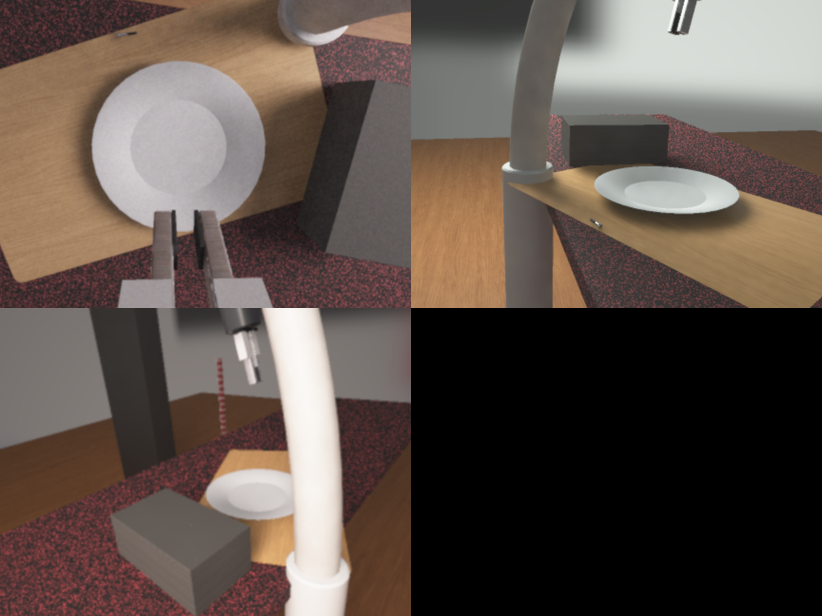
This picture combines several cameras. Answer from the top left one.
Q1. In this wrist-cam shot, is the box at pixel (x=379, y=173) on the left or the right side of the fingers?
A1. I'd say right.

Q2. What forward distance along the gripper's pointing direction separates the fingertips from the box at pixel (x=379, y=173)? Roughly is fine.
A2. 16 cm from the fingertips.

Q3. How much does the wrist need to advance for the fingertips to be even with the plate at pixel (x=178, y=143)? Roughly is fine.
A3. 24 cm in the pointing direction.

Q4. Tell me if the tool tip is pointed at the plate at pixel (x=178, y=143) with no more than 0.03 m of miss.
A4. no

